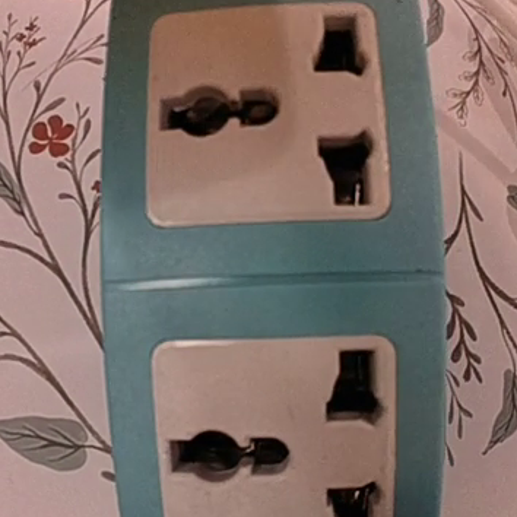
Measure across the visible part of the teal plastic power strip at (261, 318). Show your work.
Actual size ≈ 4.8 cm
Edges: (105, 318), (443, 318)
Size in pixels = 443 - 105 = 338 px
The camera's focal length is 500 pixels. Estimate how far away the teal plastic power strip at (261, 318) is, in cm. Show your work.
Depth = focal length × actual size / size in pixels = 500 × 4.8 / 338 = 7.1 cm
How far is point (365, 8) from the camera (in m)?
0.065
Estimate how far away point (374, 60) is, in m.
0.066
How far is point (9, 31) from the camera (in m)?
0.147
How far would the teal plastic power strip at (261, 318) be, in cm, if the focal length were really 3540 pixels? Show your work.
Depth = focal length × actual size / size in pixels = 3540 × 4.8 / 338 = 50.3 cm
